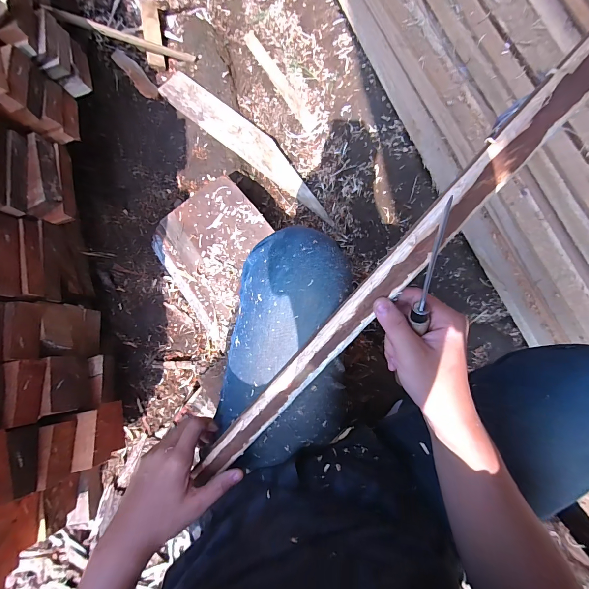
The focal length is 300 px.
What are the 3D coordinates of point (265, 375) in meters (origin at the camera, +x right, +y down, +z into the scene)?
(-0.031, 0.089, 0.332)

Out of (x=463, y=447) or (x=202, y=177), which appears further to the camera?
(x=202, y=177)

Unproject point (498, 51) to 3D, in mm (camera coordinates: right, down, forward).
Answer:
(405, -482, 603)

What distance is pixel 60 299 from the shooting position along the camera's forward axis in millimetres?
747

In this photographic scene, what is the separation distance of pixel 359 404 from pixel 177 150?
995 mm

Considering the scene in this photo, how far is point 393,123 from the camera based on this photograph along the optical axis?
928 millimetres

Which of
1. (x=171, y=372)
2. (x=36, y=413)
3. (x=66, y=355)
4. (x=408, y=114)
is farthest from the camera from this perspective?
(x=171, y=372)

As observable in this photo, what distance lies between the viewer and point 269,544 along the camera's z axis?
0.869ft

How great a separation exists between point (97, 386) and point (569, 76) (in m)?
0.96

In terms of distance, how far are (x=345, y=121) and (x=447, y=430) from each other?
1005mm

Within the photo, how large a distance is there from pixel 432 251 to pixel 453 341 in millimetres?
76

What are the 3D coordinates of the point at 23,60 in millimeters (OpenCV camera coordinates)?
(-614, -531, 689)

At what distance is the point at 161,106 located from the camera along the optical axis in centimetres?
106.1

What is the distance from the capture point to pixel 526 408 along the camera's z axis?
37.0 centimetres

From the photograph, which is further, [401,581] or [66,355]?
[66,355]

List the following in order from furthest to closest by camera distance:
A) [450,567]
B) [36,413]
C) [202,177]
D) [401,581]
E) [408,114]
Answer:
1. [202,177]
2. [408,114]
3. [36,413]
4. [450,567]
5. [401,581]

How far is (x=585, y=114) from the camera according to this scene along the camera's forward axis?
1.801 ft

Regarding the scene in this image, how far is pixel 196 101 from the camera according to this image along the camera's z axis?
102.8 cm

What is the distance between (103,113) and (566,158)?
1.33 metres

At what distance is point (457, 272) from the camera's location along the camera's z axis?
0.84m

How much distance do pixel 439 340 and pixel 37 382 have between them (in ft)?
2.56

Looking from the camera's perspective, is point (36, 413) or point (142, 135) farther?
point (142, 135)

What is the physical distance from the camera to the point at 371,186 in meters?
0.97
